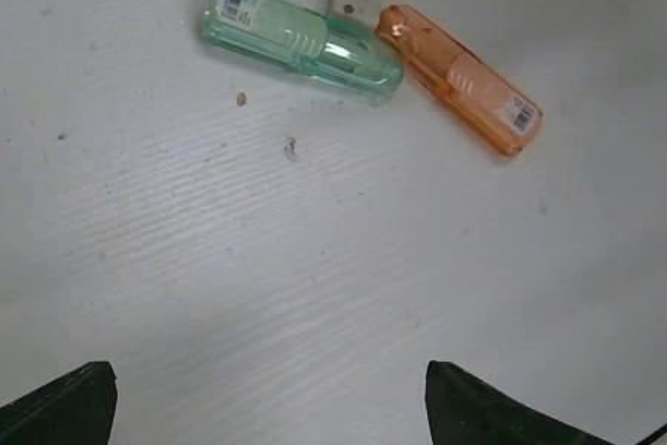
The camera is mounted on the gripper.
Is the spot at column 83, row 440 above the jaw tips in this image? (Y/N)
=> N.
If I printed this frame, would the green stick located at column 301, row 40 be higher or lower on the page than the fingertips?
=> In the frame, the green stick located at column 301, row 40 appears higher than the fingertips.
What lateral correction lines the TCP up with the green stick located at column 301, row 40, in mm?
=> The off-center distance of the green stick located at column 301, row 40 from the gripper centerline is 11 millimeters to the right.
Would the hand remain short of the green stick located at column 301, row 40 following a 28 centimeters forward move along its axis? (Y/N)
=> N
